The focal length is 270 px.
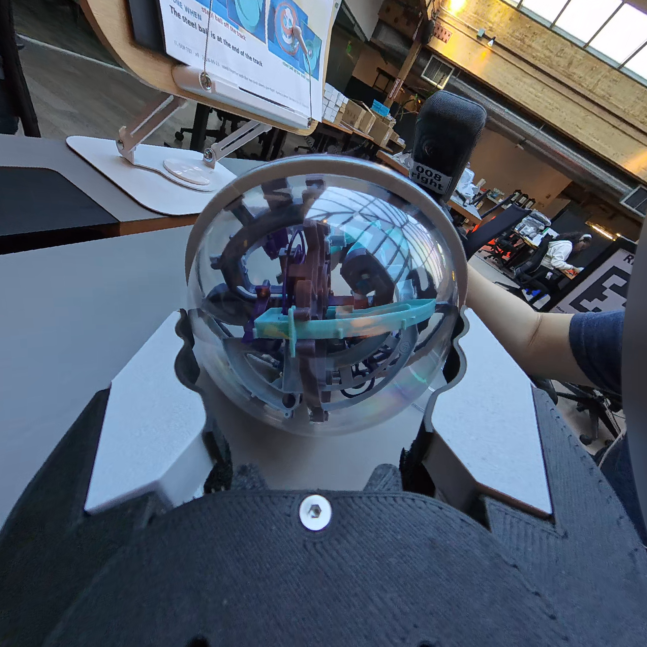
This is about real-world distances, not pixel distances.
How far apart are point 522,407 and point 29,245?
33.4cm

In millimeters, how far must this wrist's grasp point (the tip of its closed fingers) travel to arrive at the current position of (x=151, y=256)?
200

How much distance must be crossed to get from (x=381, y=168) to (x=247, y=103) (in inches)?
10.01

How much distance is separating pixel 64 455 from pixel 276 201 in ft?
0.343

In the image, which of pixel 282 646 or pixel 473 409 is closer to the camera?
pixel 282 646

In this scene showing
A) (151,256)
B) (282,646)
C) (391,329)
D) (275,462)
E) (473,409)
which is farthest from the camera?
(151,256)

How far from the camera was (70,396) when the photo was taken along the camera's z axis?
0.153 m

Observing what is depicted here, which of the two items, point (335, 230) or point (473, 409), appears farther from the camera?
point (335, 230)

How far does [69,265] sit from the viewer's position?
21.1 centimetres

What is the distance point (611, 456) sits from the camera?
1.115 feet

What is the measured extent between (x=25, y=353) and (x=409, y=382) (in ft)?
0.711

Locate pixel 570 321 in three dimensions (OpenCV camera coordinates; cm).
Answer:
(33.5, -0.2, 36.8)

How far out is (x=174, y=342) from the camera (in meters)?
0.100

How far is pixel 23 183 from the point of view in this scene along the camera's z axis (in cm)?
24.5

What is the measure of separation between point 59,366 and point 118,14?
9.37 inches

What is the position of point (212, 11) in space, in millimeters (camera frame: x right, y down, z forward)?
(-96, -268, 234)

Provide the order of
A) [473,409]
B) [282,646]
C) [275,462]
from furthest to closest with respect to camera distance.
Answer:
[275,462] → [473,409] → [282,646]

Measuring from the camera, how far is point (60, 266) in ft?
0.678

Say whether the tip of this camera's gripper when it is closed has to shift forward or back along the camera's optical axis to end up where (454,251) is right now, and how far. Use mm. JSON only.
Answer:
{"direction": "back", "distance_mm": 32}

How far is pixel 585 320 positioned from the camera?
355 mm

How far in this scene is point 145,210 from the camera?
0.303 m

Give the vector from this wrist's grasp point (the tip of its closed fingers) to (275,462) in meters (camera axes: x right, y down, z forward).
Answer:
(-0.031, 0.108, 0.029)

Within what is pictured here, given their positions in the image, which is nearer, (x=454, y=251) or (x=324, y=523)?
(x=324, y=523)

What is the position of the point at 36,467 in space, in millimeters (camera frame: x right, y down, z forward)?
(-135, 68, 128)

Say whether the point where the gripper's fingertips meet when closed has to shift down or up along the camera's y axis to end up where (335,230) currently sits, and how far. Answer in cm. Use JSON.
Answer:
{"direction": "up", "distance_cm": 2.5}

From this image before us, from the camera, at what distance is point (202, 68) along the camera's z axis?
0.237 meters

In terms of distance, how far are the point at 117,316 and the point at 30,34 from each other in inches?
174.48
